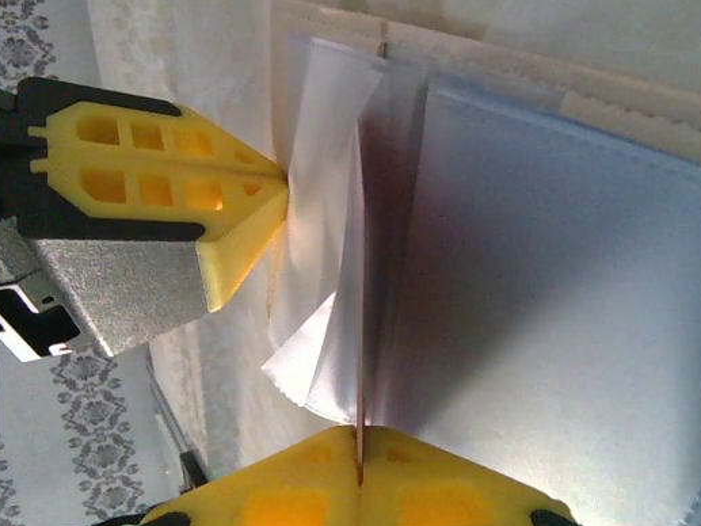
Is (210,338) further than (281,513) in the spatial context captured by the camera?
Yes

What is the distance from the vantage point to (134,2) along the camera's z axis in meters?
0.315

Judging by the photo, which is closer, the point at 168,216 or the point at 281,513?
the point at 281,513

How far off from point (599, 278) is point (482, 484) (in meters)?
0.032

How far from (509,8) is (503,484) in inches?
2.68

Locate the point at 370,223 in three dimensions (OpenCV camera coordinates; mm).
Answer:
(5, -9, 118)

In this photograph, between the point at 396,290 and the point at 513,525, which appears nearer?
the point at 513,525

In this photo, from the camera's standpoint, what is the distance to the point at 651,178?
0.065 meters

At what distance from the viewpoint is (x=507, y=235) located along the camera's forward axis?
8.7 centimetres

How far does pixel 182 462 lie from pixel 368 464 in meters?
0.448

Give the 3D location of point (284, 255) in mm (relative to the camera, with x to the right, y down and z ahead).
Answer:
(-20, -2, 162)

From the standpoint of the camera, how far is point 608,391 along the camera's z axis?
0.077 m

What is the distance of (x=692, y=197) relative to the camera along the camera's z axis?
0.201 feet

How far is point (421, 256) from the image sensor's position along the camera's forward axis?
0.108 meters

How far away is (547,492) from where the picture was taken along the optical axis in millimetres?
91

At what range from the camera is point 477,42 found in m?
0.085

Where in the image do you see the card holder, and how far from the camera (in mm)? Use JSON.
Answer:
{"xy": [678, 106], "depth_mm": 61}

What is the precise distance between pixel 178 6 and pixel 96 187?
14.7 cm
